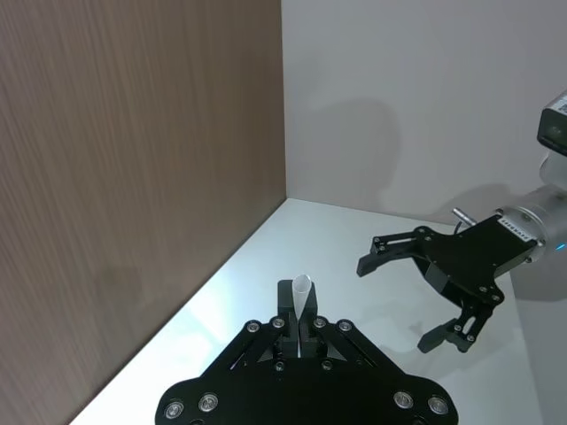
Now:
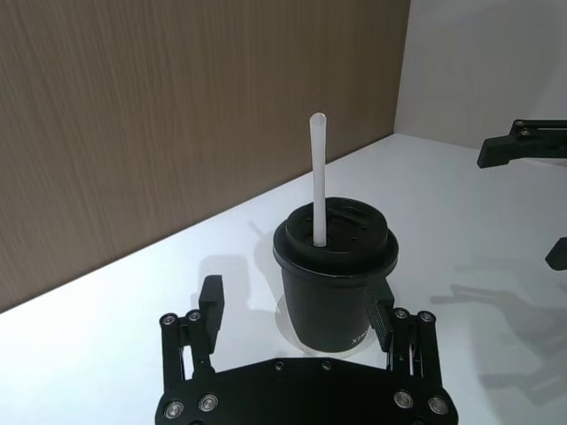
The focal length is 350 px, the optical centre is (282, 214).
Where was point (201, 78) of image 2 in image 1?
[114, 243]
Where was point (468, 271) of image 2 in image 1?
hidden
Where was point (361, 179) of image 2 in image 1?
[269, 266]
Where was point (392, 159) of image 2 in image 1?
[290, 234]
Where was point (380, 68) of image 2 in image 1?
[267, 156]
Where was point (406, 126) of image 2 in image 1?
[296, 191]
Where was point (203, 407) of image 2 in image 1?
on the gripper
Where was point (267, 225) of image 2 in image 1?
[197, 348]
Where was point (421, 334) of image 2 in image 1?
on the gripper
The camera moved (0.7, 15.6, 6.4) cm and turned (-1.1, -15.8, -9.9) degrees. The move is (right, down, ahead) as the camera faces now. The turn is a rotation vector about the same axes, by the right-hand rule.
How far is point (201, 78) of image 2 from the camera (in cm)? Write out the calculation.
Same point in image 1: (114, 243)
Lens distortion: small
Without the rotation = (114, 243) rotated by (1.1, 15.8, 9.9) degrees = (219, 215)
Disparity in y = 215 − 78 = 137 px
Pixels from centre = 215 − 214 = 1 px
Depth = (focal length × move down − pixels from centre × move ahead) ÷ disparity = (350 × 15.6 − 1 × 6.4) ÷ 137 = (5460 − 6.4) ÷ 137 = 5453.6 ÷ 137 = 39.8 cm
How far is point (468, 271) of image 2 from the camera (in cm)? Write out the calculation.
Same point in image 1: hidden, so can't triangulate
Estimated depth ≈ 37.3 cm
